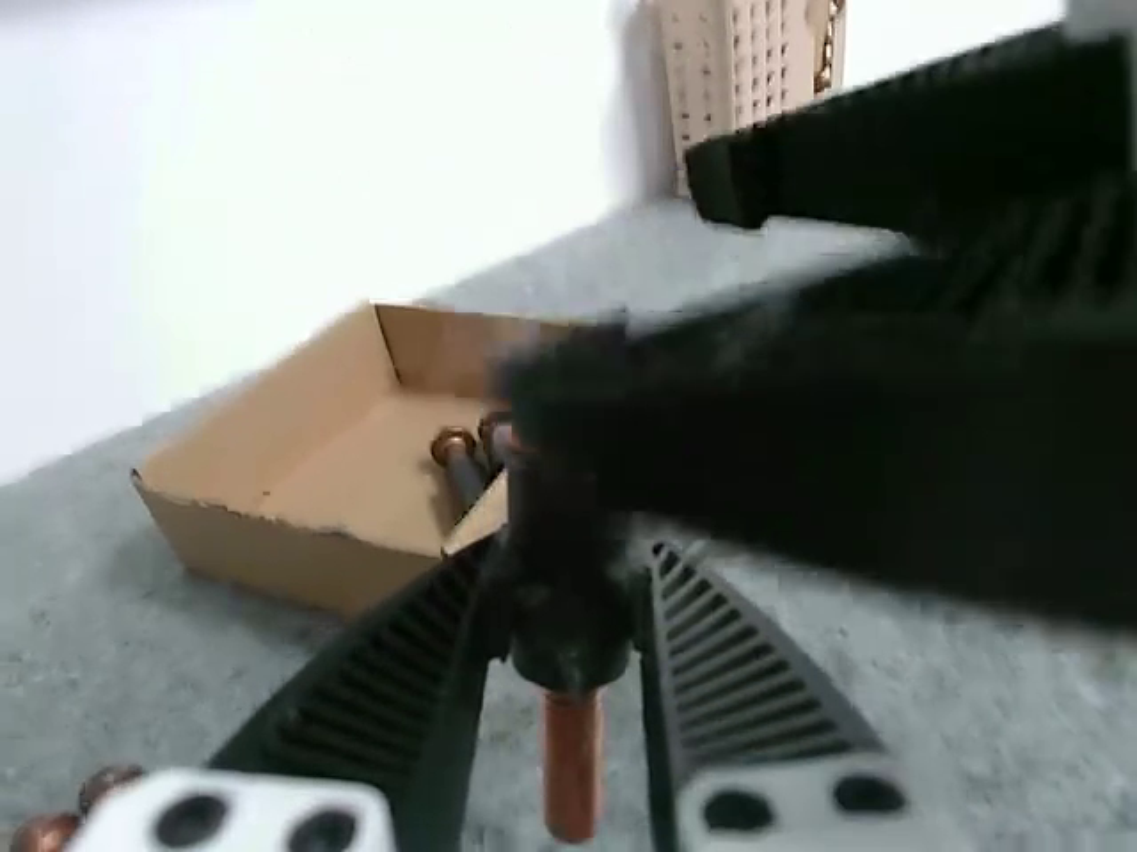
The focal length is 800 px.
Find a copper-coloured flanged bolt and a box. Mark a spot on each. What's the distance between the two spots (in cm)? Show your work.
Copper-coloured flanged bolt: pixel (452, 448), depth ≈ 35.3 cm
Box: pixel (306, 496), depth ≈ 36.6 cm
Difference across the image ≈ 7.2 cm
Depth difference = 36.6 - 35.3 = 1.3 cm
Total distance = sqrt(difference across the image^2 + depth difference^2) = sqrt(7.2^2 + 1.3^2) = 7.3 cm
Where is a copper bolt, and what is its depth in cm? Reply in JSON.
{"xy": [574, 717], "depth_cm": 11.9}
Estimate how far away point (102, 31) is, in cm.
37.7
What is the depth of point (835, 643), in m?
0.259
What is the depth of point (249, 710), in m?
0.270
